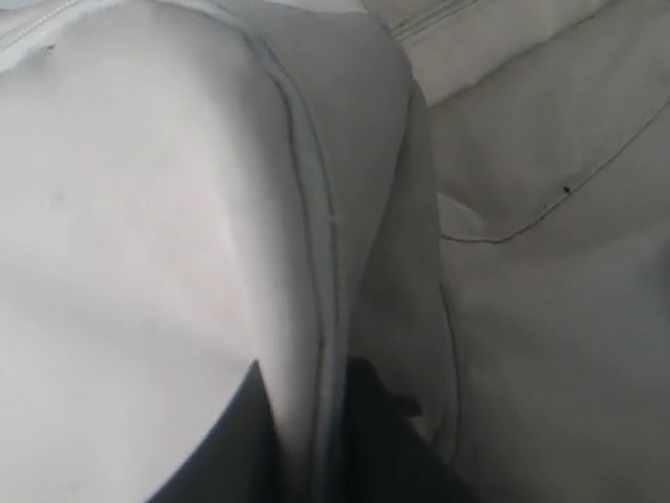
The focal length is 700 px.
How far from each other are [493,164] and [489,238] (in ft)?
0.11

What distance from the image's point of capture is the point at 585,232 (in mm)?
293

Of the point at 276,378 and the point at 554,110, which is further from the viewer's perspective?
the point at 554,110

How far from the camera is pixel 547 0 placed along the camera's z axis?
31.0 cm

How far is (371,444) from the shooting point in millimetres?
90

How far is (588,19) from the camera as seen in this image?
0.32 metres

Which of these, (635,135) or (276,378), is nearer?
(276,378)

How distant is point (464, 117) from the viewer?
1.017 ft

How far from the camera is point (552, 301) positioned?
27.9cm

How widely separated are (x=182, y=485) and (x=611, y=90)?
11.20 inches

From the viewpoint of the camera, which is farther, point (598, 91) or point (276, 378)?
point (598, 91)

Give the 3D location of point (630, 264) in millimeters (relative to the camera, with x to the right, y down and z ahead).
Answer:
(114, 5, 278)

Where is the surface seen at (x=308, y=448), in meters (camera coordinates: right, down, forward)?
(-0.004, 0.028, 0.099)

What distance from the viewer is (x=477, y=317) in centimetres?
27.8

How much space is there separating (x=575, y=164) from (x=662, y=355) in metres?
0.09

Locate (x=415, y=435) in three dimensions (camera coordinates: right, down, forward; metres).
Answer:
(0.010, 0.024, 0.092)

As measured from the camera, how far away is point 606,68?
1.022ft

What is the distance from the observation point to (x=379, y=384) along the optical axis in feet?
0.35

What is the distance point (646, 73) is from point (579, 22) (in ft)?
0.12

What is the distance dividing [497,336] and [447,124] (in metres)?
0.10

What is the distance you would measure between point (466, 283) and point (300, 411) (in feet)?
0.64
